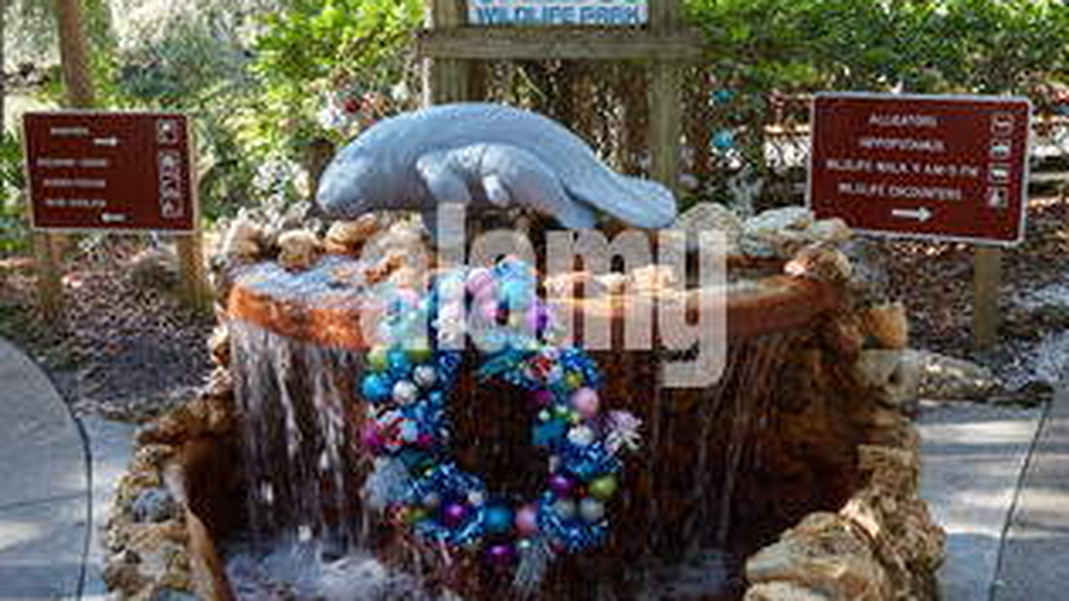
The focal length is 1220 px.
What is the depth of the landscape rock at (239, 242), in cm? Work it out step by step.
Edge pixels: (242, 213), (242, 264)
Real span ≈ 19.7 cm
Apparent span = 264 - 213 = 51 px
Distance from the camera = focal length · real span / apparent span = 1220 · 19.7 / 51 = 471.3 cm
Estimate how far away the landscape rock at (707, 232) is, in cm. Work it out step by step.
Edge pixels: (664, 231), (741, 231)
Real span ≈ 29.8 cm
Apparent span = 741 - 664 = 77 px
Distance from the camera = focal length · real span / apparent span = 1220 · 29.8 / 77 = 472.2 cm
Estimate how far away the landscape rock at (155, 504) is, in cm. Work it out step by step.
Edge pixels: (128, 507), (177, 507)
Real span ≈ 16.4 cm
Apparent span = 177 - 128 = 49 px
Distance from the camera = focal length · real span / apparent span = 1220 · 16.4 / 49 = 408.3 cm
